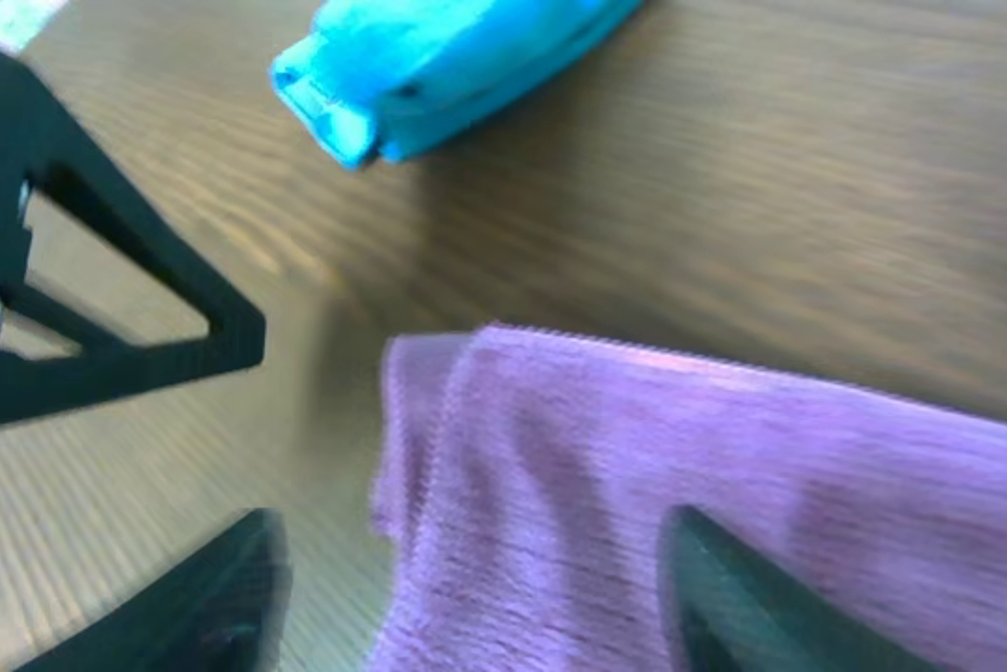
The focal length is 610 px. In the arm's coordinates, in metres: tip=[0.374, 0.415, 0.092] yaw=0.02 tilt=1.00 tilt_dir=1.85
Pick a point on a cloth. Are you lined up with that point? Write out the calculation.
Cloth: pixel (530, 510)
Going straight down, the gripper lands at: (548, 594)
Error right in the picture ≈ -0.002 m
Error up in the picture ≈ 0.019 m
Picture right, in the arm's axes = (cos(yaw), sin(yaw)) = (cos(0.02), sin(0.02)) = (1.000, 0.020)
Picture up, in the arm's axes = (-sin(yaw), cos(yaw)) = (-0.020, 1.000)
Move = error right · picture right + error up · picture up = -0.002 · (1.000, 0.020) + 0.019 · (-0.020, 1.000) = (-0.002, 0.019) m
New position = tip + move = (0.374, 0.415) + (-0.002, 0.019) = (0.372, 0.434) m
Length of the move = √((-0.002)² + 0.019²) = 0.019 m
Lined up (within 0.02 m)? 0.019 < 0.02, so yes
